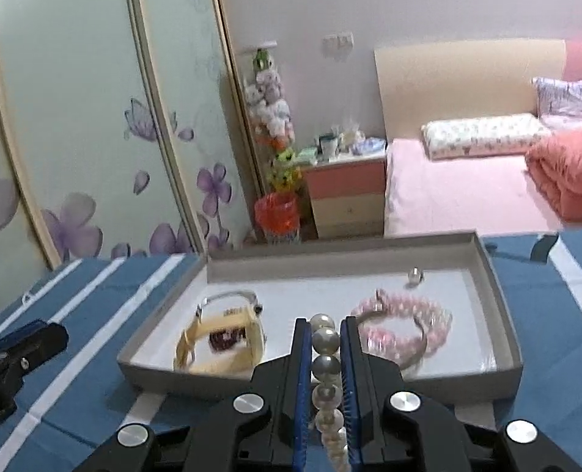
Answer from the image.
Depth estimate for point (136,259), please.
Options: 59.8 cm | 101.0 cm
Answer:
59.8 cm
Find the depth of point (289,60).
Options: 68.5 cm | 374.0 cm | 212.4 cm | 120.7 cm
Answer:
212.4 cm
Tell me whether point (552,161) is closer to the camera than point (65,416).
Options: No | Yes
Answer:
No
